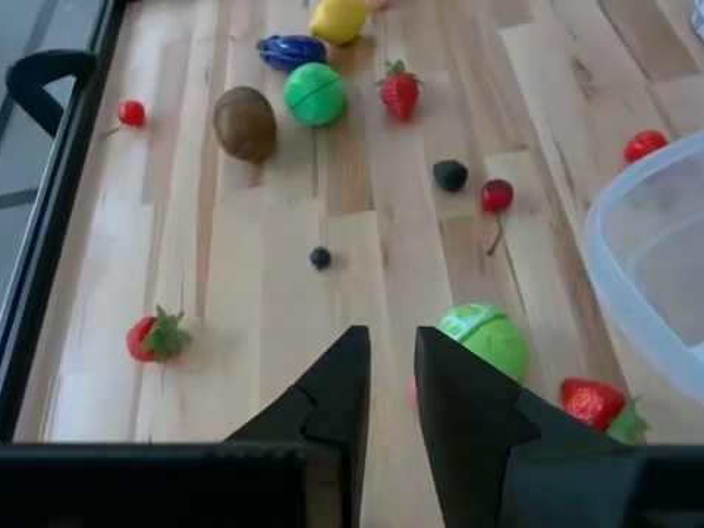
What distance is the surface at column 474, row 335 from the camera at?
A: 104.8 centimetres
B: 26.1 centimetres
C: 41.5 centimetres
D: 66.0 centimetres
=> B
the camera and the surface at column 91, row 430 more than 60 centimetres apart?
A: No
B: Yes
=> A
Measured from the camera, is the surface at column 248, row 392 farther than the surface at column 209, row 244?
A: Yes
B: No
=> B
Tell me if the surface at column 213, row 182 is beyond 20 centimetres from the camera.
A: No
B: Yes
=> B
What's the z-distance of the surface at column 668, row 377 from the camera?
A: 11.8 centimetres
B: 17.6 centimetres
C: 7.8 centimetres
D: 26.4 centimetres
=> D
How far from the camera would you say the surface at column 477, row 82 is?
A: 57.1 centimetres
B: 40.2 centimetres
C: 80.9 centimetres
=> B
